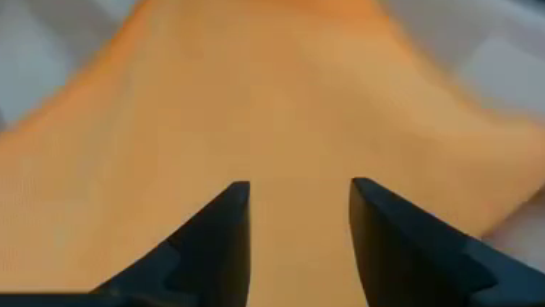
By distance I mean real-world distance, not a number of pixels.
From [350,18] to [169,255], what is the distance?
19.6 cm

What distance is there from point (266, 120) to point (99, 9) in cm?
16.0

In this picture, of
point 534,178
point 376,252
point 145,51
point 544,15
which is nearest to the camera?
point 376,252

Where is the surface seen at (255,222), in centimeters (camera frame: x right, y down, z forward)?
(-0.8, 2.9, 20.0)

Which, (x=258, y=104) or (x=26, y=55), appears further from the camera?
(x=26, y=55)

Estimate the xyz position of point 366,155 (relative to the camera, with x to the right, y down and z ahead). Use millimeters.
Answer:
(39, 1, 200)

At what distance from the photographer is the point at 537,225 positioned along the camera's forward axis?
171 millimetres

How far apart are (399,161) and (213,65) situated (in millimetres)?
111

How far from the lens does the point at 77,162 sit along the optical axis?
24.4cm

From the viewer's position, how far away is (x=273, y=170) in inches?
8.24

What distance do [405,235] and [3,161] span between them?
9.97 inches

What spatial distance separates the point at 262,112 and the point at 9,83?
0.180m

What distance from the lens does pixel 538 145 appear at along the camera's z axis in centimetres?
18.0

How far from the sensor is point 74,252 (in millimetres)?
218

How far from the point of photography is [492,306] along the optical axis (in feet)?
0.185

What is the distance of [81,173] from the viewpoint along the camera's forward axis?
24.0 centimetres

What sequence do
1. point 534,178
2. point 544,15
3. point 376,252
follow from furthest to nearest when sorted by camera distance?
point 544,15 > point 534,178 > point 376,252

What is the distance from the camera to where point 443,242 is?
7.5 centimetres

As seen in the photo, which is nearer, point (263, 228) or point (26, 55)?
point (263, 228)

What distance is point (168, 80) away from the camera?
251 millimetres

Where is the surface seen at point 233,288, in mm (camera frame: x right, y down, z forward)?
(-7, 22, 80)

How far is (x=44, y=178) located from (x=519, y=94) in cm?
23.3

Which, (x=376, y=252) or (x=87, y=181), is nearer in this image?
(x=376, y=252)
